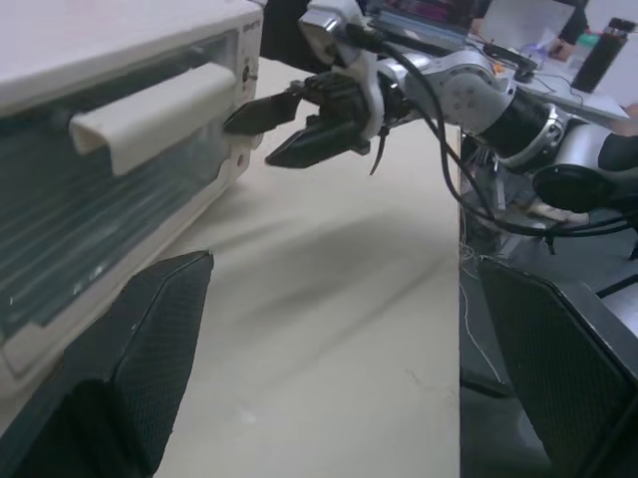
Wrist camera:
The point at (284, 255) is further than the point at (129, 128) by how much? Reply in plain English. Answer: Approximately 6.6 inches.
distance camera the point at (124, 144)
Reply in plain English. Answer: 7.4 inches.
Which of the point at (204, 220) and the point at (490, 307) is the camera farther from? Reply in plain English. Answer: That would be the point at (204, 220).
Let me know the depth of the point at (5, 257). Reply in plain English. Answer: It's roughly 7.6 inches from the lens.
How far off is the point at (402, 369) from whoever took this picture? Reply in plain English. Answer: That's 11.3 inches.
